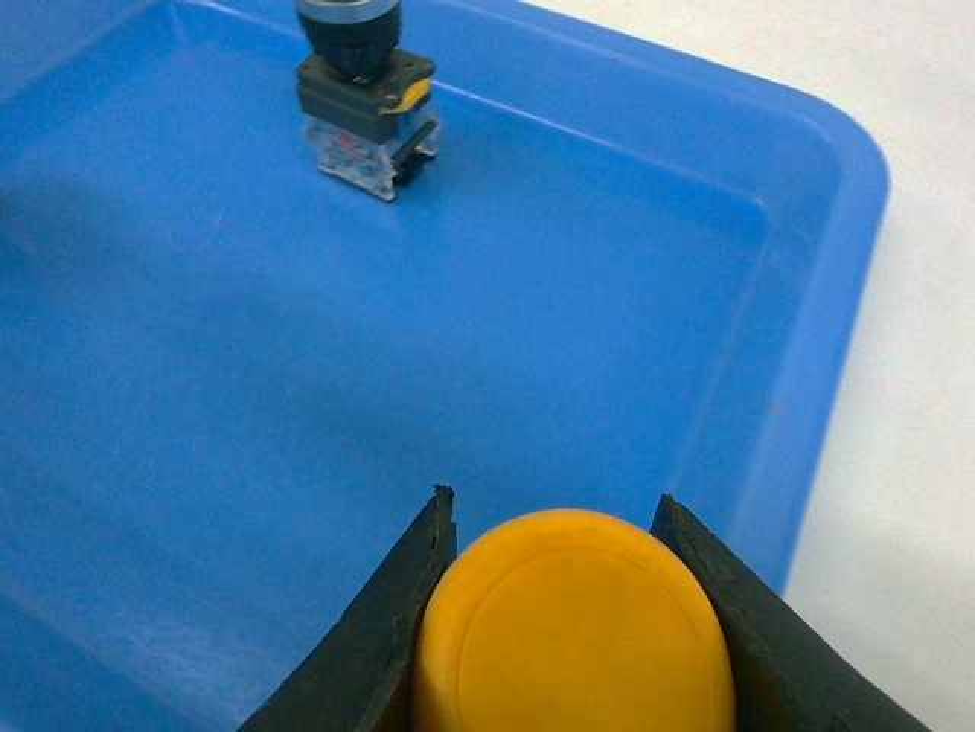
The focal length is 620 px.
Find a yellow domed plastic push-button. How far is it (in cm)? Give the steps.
Position in the image: (567, 624)
Edges: (424, 620), (716, 620)
Span in the image = 716 - 424 = 292 px
True span ≈ 3.5 cm
Depth = focal length × true span / span in the image = 620 × 3.5 / 292 = 7.4 cm
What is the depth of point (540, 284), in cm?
19.6
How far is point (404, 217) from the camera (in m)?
0.208
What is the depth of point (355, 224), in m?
0.206
